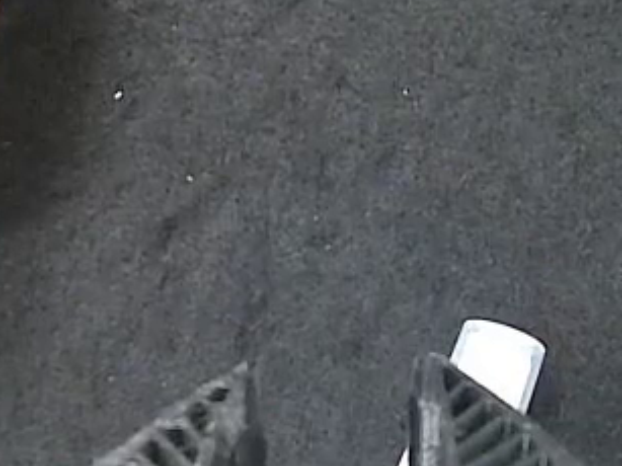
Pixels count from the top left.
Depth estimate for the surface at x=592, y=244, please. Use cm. About 20.7 centimetres
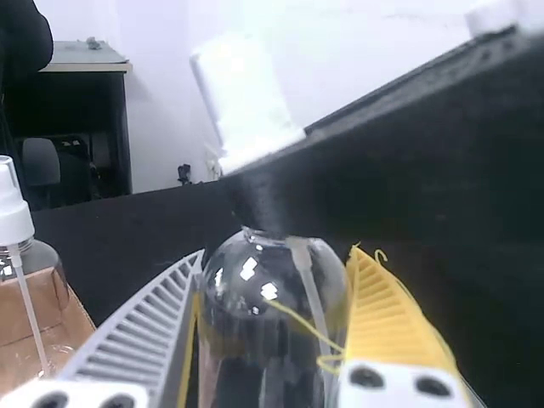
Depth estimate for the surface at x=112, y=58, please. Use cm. About 151.5 centimetres
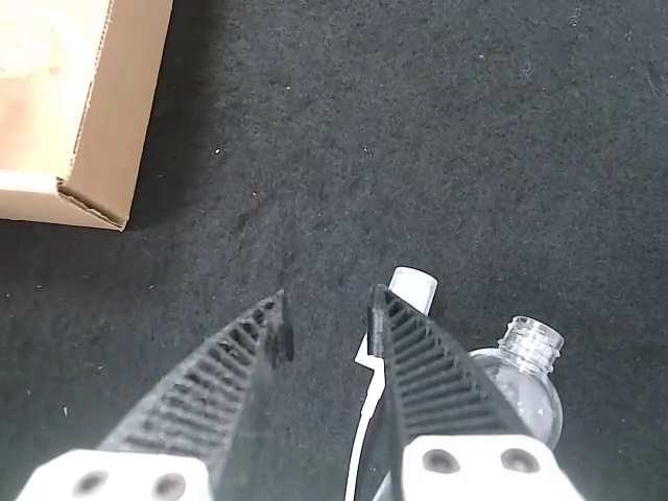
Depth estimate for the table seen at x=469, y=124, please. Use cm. About 22.0 centimetres
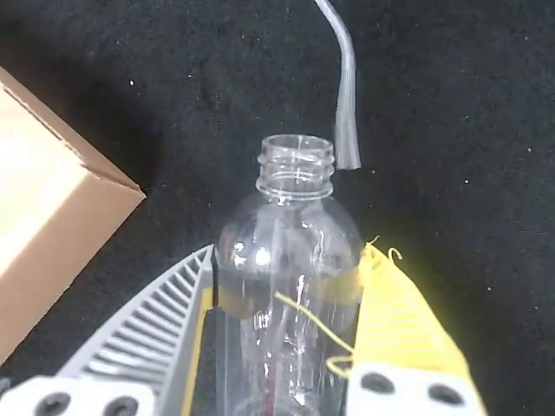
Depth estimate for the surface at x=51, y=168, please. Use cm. About 19.0 centimetres
